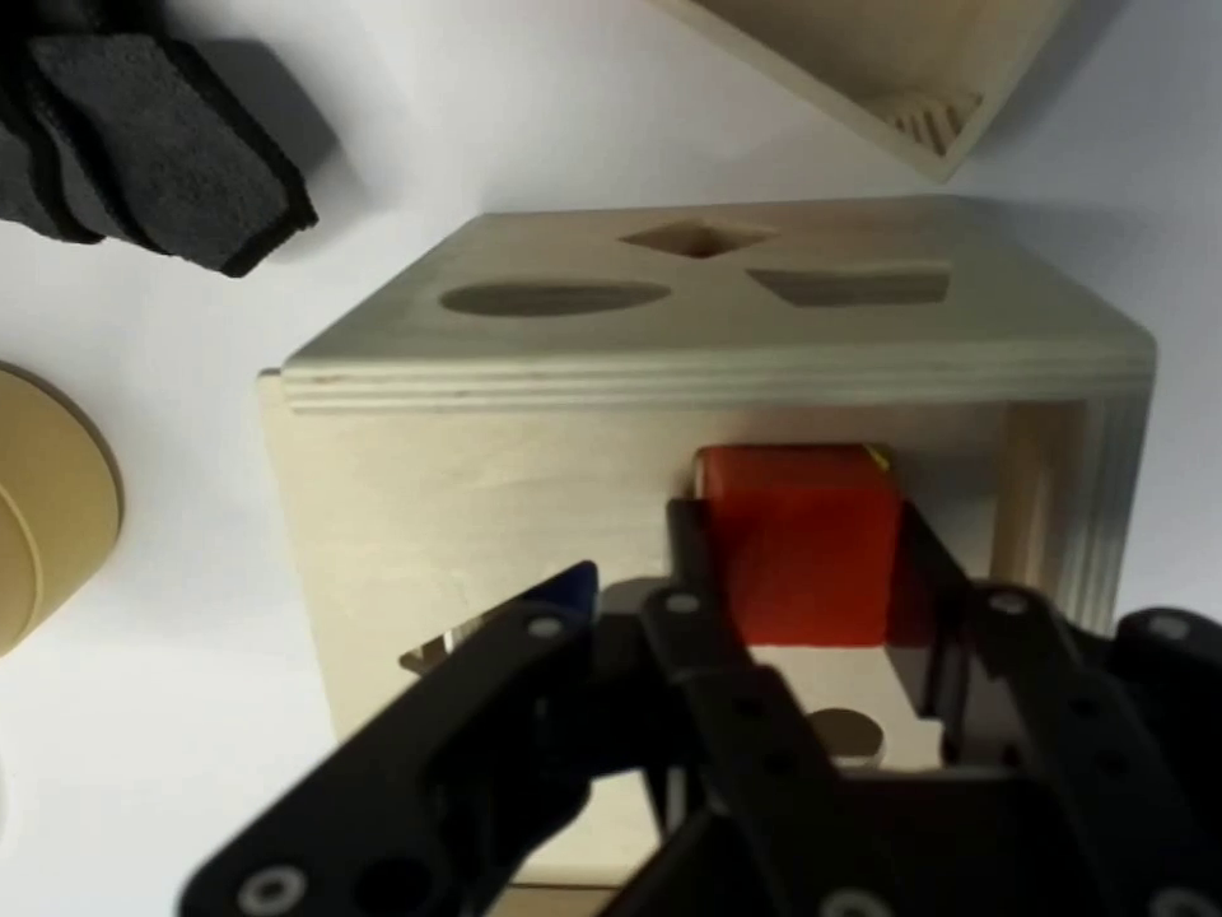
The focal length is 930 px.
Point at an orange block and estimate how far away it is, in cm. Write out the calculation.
Location: (803, 561)
Edges: (801, 446), (801, 646)
Apparent size = 646 - 446 = 200 px
Physical size ≈ 3.5 cm
Distance = focal length * physical size / apparent size = 930 * 3.5 / 200 = 16.3 cm
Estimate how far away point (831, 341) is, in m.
0.150
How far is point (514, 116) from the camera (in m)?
0.270
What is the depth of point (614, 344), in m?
0.156
